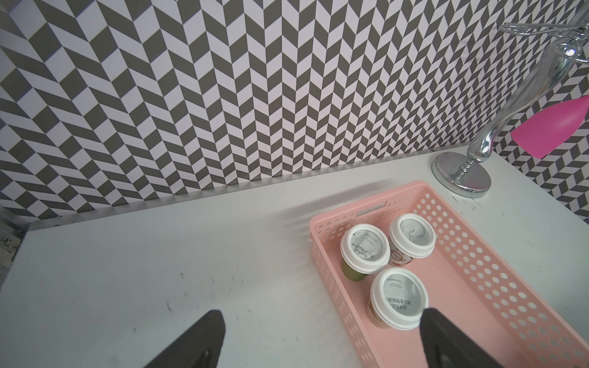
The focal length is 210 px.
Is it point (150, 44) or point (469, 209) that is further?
point (469, 209)

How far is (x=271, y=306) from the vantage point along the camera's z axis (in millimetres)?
309

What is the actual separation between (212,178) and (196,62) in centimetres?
20.6

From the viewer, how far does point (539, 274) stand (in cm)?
40.9

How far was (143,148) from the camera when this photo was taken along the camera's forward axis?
1.118 feet

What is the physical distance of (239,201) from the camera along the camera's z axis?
42.5 centimetres

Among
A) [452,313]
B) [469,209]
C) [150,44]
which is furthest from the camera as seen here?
[469,209]

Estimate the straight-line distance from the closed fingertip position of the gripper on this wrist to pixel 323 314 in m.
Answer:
0.25

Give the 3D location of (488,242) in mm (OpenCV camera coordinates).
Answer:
(383, 93, 444)

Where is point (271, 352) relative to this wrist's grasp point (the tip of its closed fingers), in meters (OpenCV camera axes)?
(-0.053, 0.146, 0.180)

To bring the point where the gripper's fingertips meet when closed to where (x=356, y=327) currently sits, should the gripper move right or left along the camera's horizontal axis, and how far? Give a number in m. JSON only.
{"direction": "right", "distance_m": 0.058}

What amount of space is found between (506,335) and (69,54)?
0.69m

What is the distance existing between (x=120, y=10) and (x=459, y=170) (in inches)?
27.73

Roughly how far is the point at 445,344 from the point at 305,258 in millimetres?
305

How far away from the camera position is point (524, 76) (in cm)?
57.8

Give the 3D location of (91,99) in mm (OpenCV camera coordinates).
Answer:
(-291, -120, 275)

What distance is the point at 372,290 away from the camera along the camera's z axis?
0.27m

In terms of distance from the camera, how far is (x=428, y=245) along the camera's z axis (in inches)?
12.41

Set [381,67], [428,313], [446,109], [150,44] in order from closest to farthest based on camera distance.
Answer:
[428,313]
[150,44]
[381,67]
[446,109]

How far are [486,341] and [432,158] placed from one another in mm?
435

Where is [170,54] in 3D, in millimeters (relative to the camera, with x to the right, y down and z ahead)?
(-185, -175, 272)

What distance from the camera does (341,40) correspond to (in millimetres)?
336

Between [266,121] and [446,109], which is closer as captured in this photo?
[266,121]

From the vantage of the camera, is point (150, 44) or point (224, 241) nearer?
point (150, 44)

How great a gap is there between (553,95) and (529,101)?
336mm

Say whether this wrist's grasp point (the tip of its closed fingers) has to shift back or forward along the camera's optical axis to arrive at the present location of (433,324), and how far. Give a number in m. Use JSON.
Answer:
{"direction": "back", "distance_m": 0.017}

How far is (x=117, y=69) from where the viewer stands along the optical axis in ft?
0.86
